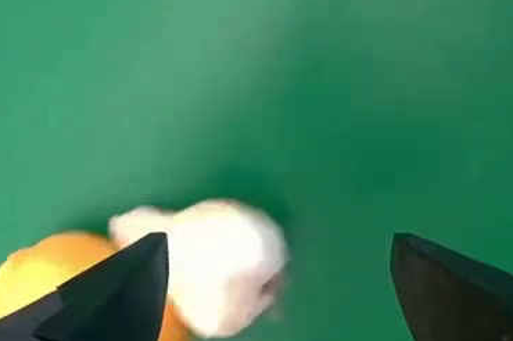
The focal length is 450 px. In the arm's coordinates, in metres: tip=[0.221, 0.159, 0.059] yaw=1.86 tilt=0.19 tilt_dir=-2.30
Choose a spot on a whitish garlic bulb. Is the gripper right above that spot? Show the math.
Whitish garlic bulb: at (211, 268)
Going straight down, the gripper lands at: (287, 199)
Gap right in the picture ≈ -0.023 m
Gap up in the picture ≈ -0.015 m
Picture right, in the arm's axes = (cos(yaw), sin(yaw)) = (cos(1.86), sin(1.86)) = (-0.285, 0.958)
Picture up, in the arm's axes = (-sin(yaw), cos(yaw)) = (-0.958, -0.285)
Move = gap right × picture right + gap up × picture up = -0.023 × (-0.285, 0.958) + (-0.015) × (-0.958, -0.285) = (0.021, -0.018) m
Target = tip + move = (0.221, 0.159) + (0.021, -0.018) = (0.242, 0.141) m
Length of the move = √(0.021² + (-0.018)²) = 0.028 m
Lined up (within 0.02 m)? 0.028 ≥ 0.02, so no
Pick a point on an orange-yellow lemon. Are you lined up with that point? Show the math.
Orange-yellow lemon: at (38, 275)
Going straight down, the gripper lands at: (287, 199)
Gap right in the picture ≈ -0.083 m
Gap up in the picture ≈ -0.020 m
Picture right, in the arm's axes = (cos(yaw), sin(yaw)) = (cos(1.86), sin(1.86)) = (-0.285, 0.958)
Picture up, in the arm's axes = (-sin(yaw), cos(yaw)) = (-0.958, -0.285)
Move = gap right × picture right + gap up × picture up = -0.083 × (-0.285, 0.958) + (-0.020) × (-0.958, -0.285) = (0.043, -0.074) m
Target = tip + move = (0.221, 0.159) + (0.043, -0.074) = (0.264, 0.085) m
Length of the move = √(0.043² + (-0.074)²) = 0.086 m
Lined up (within 0.02 m)? 0.086 ≥ 0.02, so no
